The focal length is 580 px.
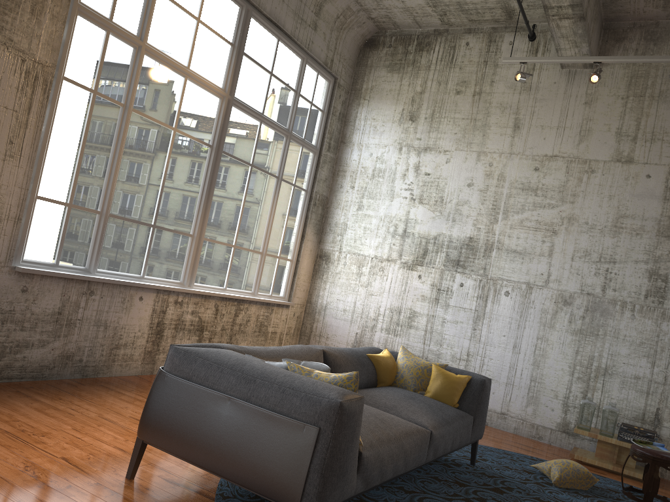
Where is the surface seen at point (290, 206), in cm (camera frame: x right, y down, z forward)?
(-63, -88, 813)

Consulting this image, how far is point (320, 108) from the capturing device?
27.6 feet

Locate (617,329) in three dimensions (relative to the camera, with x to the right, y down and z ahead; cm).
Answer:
(331, 70, 679)

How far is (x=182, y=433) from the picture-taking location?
3.19m

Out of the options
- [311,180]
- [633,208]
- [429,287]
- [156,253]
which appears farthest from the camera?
[311,180]

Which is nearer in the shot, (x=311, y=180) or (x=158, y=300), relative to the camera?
(x=158, y=300)

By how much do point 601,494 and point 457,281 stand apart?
10.7 ft

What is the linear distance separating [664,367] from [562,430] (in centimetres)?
135

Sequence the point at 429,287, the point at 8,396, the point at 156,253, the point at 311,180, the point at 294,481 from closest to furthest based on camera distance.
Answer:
the point at 294,481, the point at 8,396, the point at 156,253, the point at 429,287, the point at 311,180

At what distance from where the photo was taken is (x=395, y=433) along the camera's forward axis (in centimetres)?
367

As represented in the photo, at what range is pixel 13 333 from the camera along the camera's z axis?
4.83 m

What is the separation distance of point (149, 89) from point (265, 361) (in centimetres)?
347

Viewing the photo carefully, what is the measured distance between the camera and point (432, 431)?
160 inches

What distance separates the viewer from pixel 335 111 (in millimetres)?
8637

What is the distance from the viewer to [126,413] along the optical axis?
467 cm

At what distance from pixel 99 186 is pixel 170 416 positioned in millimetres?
2952

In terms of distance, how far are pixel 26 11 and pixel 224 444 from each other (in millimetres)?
3713

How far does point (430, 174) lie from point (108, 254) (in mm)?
4476

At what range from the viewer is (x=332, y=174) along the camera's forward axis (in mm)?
8859

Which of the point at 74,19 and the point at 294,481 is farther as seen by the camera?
the point at 74,19

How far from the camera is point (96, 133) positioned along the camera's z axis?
5273 millimetres

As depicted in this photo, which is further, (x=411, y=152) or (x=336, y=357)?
(x=411, y=152)

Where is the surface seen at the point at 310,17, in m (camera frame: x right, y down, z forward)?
(-0.33, -3.35, 7.69)
